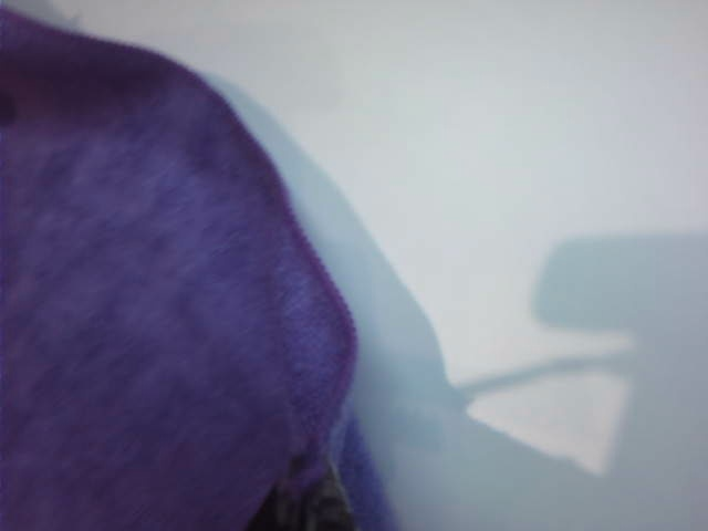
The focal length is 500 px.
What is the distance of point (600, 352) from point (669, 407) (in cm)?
2.1

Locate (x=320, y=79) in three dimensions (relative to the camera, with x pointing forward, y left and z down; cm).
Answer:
(19.0, 1.5, -7.0)

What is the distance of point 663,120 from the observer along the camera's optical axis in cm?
14.4

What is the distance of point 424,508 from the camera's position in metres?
0.15

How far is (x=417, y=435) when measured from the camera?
0.15 metres

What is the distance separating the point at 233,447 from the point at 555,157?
0.435ft

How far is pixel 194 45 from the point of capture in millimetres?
218

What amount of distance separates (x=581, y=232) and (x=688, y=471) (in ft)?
0.22

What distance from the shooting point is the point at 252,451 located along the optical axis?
153mm

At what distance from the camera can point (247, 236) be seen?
0.560ft

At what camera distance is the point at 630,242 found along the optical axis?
14.1 centimetres

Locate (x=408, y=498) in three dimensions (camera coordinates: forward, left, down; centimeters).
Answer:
(15.0, -1.4, 7.0)

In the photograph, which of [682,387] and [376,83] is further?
[376,83]

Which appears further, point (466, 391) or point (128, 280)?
point (128, 280)

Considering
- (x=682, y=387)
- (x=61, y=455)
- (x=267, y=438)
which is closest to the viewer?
(x=682, y=387)

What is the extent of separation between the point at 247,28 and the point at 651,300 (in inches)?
7.08

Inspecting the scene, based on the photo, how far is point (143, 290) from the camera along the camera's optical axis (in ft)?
0.60

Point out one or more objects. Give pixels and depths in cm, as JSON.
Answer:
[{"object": "cloth", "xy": [145, 320], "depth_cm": 17.9}]
